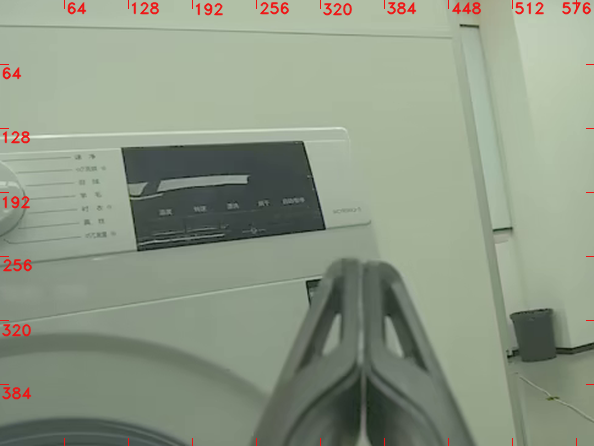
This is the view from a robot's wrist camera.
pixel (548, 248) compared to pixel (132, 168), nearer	pixel (132, 168)
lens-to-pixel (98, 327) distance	17 inches
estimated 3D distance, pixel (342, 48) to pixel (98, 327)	24 inches
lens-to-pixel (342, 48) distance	35 inches
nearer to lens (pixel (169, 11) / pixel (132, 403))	pixel (132, 403)
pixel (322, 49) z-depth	35 inches
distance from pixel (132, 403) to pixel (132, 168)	6 inches
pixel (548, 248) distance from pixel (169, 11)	115 inches
